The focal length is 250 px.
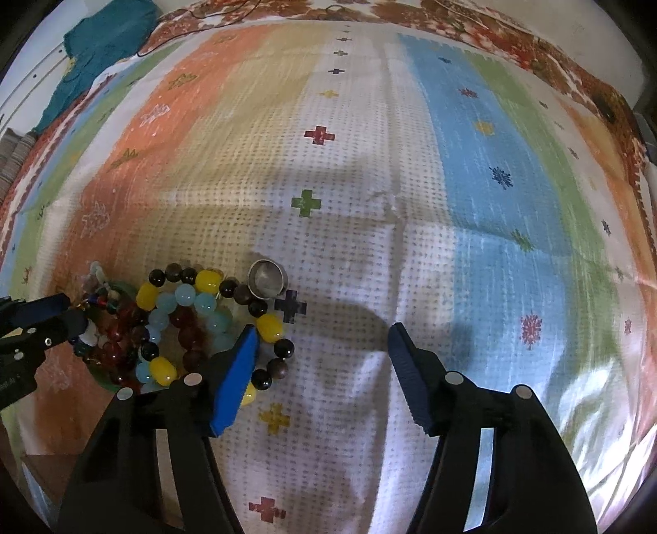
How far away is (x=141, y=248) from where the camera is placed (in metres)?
0.133

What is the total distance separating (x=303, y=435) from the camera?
99mm

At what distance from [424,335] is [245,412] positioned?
94 millimetres

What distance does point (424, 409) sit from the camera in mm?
64

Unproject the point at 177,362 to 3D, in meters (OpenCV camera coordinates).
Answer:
(-0.080, 0.050, 0.111)

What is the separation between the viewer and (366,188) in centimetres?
14.1

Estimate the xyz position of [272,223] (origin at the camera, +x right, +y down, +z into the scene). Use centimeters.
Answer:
(-3.0, -2.5, 13.4)

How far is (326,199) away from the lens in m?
0.138

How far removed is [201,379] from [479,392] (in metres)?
0.091

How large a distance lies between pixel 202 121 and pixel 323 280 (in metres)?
0.179

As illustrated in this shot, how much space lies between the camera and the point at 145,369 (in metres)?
0.097

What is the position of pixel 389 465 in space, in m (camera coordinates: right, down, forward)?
(0.029, 0.094, 0.092)

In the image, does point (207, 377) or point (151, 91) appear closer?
point (207, 377)

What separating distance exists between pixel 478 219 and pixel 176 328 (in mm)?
188

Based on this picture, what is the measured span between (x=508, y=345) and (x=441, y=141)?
0.148 meters

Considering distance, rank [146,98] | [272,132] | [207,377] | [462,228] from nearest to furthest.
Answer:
1. [207,377]
2. [462,228]
3. [272,132]
4. [146,98]

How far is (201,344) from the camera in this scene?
11.3cm

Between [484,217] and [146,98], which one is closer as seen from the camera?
[484,217]

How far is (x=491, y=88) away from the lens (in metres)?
0.212

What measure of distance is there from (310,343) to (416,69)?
0.978 feet

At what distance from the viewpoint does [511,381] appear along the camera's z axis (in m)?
0.104

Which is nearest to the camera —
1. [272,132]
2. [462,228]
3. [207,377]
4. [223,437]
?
[207,377]

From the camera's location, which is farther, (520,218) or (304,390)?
(520,218)
